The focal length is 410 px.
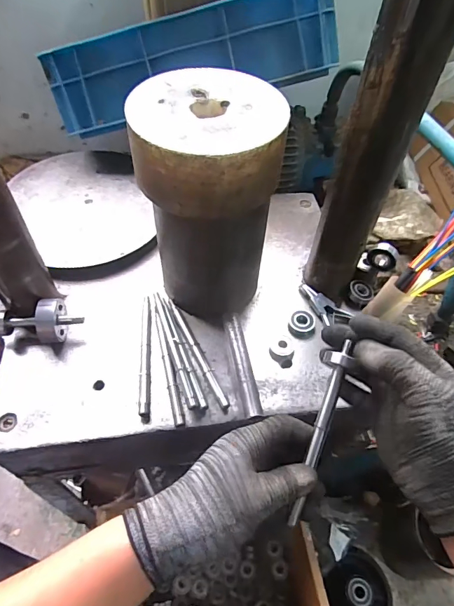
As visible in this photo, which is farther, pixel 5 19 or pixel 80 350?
pixel 5 19

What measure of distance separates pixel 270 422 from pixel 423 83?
0.32 metres

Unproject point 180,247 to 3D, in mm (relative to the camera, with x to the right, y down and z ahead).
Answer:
(-51, -61, 448)

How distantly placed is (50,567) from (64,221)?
17.90 inches

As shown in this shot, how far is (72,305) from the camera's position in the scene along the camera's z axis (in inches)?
21.45

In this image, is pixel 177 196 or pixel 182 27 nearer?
pixel 177 196

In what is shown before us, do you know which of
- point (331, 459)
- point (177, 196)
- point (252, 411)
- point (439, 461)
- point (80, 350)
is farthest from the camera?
point (331, 459)

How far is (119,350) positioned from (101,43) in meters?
0.45

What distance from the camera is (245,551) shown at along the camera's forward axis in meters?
0.74

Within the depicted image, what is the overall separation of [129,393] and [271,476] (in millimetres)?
215

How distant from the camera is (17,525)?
79.2 centimetres

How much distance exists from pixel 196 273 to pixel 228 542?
277mm

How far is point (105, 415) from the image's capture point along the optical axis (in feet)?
1.52

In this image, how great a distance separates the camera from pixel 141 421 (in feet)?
1.51

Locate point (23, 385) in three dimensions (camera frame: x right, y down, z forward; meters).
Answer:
(-0.239, 0.097, 0.485)

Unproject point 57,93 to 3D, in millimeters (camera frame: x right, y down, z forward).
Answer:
(-258, -319, 629)

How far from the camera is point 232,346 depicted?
500 millimetres

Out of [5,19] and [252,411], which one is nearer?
[252,411]

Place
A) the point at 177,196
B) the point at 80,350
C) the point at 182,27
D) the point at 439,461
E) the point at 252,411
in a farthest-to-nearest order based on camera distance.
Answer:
1. the point at 182,27
2. the point at 80,350
3. the point at 252,411
4. the point at 177,196
5. the point at 439,461

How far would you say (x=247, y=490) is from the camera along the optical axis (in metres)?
0.31

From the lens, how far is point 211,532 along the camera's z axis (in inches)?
11.55

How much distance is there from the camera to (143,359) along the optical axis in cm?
49.6

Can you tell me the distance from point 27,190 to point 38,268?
0.744 feet
